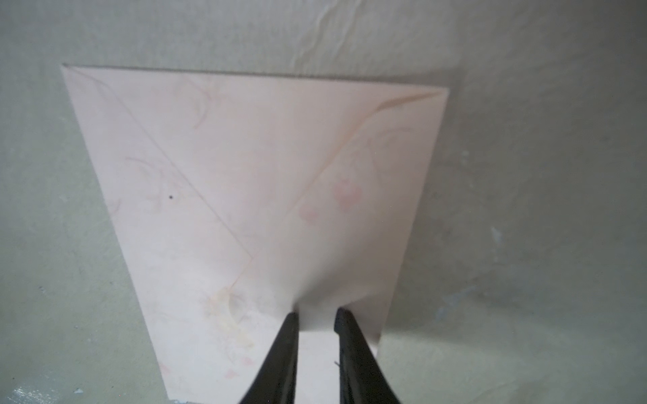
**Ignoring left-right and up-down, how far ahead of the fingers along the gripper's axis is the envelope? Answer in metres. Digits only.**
0.009

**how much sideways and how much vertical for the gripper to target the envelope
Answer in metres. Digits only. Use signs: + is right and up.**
(-0.018, +0.059)

